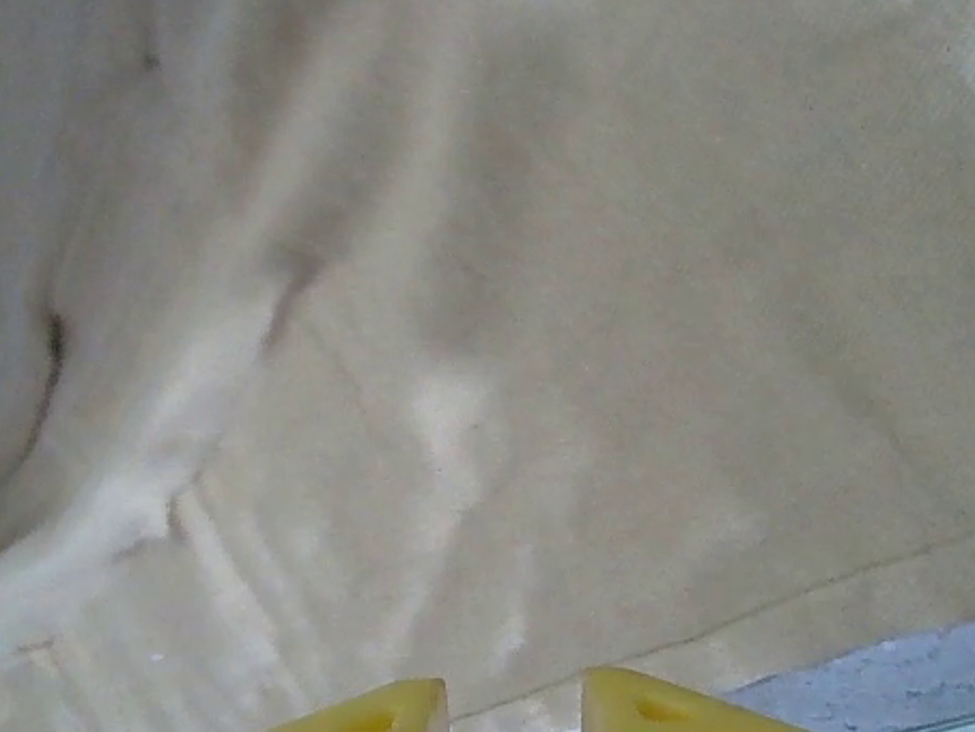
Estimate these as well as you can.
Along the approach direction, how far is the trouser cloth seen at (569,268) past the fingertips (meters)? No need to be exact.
0.10 m
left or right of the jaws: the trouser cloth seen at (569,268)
right
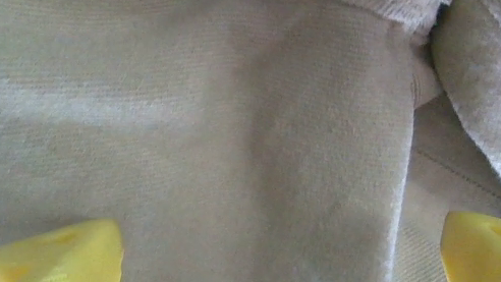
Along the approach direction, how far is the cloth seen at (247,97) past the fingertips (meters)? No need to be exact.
0.03 m
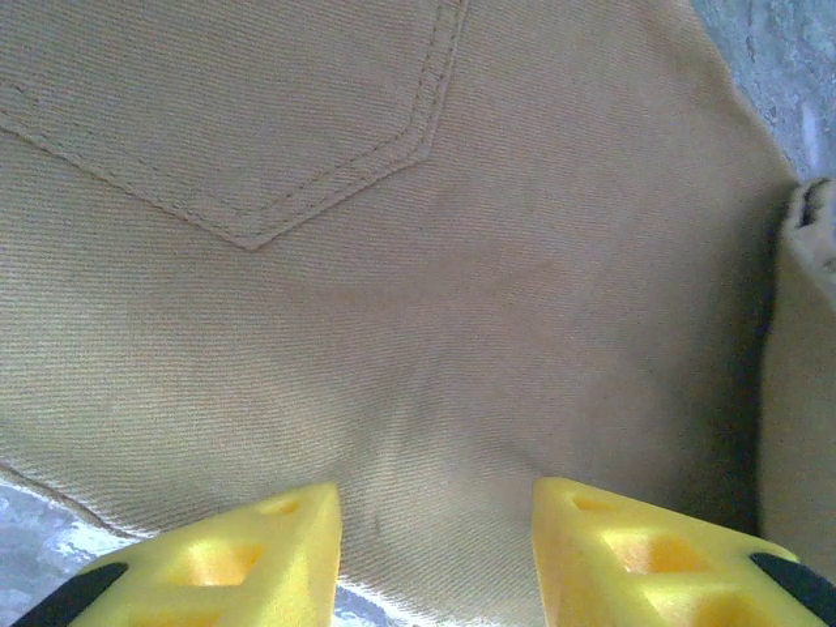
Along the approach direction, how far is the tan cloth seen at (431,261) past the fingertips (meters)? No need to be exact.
0.08 m
